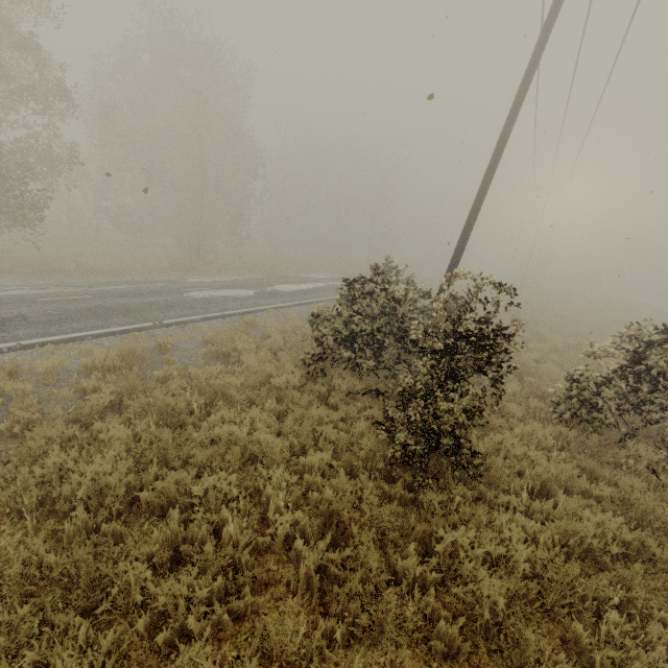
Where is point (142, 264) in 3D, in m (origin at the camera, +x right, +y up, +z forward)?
(-12.27, 4.45, 21.39)

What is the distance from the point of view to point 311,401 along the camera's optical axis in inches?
270

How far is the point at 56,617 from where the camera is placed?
9.30 feet

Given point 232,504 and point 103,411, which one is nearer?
point 232,504

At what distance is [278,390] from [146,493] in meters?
3.65

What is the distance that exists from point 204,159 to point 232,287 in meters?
11.0

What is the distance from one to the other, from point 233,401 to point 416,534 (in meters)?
3.99

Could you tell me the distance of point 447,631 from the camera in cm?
320

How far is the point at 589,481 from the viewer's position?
18.1ft

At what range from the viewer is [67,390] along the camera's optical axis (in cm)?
616

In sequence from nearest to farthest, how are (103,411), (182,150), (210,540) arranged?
(210,540), (103,411), (182,150)

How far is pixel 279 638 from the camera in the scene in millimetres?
3043

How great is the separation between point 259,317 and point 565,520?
11.1 meters

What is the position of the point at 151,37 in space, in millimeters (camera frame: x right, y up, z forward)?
(-12866, 20976, 23594)

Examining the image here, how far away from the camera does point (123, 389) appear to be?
21.0ft

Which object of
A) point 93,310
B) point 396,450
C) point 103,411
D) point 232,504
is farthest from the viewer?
point 93,310

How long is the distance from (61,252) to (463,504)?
982 inches

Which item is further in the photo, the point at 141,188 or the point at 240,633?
the point at 141,188

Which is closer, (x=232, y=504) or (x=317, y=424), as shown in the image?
(x=232, y=504)

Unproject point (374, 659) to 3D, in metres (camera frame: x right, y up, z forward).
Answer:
(0.36, -2.91, 2.99)
